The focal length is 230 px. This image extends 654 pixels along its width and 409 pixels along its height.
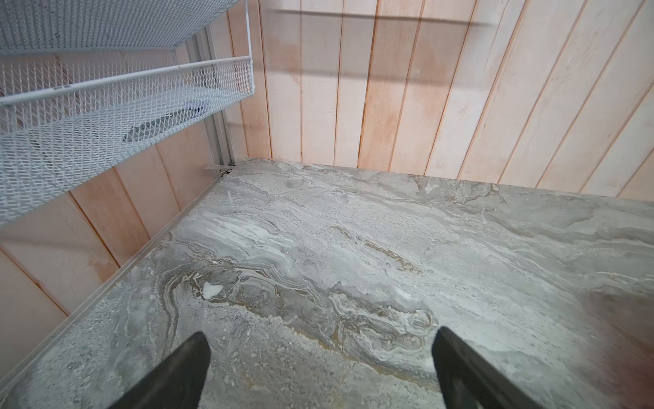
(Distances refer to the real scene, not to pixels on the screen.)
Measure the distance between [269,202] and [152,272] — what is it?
0.555ft

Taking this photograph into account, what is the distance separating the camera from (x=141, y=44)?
0.28 metres

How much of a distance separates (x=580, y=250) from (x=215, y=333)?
17.58 inches

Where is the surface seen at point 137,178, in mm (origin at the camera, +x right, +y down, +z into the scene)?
(-259, -43, 325)

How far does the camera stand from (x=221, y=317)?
217 mm

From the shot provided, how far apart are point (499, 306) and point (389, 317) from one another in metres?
0.12

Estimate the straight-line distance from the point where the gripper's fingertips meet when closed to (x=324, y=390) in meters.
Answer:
0.11

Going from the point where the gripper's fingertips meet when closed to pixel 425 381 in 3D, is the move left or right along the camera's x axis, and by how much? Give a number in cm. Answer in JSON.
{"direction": "right", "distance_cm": 8.4}

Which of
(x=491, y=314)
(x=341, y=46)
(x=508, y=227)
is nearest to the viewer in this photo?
(x=491, y=314)

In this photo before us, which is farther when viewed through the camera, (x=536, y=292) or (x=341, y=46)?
(x=341, y=46)

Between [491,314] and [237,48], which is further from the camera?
[237,48]

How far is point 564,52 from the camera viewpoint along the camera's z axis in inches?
13.55

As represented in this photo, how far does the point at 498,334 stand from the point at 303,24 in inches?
18.35

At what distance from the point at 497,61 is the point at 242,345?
50.6cm

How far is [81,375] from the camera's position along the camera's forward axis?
178mm

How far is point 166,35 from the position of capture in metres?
0.29

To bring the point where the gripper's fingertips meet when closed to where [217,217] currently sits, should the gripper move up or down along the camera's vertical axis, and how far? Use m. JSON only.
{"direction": "up", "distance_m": 0.042}

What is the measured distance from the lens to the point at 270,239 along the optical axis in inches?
11.77

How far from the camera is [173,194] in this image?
394 mm

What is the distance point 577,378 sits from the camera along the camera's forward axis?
18.5 centimetres

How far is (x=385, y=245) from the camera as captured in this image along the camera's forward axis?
11.63 inches

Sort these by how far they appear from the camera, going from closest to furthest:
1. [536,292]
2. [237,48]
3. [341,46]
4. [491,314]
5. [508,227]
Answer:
[491,314] → [536,292] → [508,227] → [341,46] → [237,48]

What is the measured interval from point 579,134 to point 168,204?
0.71 m

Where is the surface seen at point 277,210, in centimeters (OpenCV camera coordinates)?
(-6.4, 0.0, 34.8)

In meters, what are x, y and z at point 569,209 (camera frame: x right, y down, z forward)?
(0.402, -0.002, 0.369)

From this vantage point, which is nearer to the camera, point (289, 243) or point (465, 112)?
point (289, 243)

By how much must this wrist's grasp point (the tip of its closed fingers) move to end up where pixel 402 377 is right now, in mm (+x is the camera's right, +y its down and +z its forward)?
(67, 73, 88)
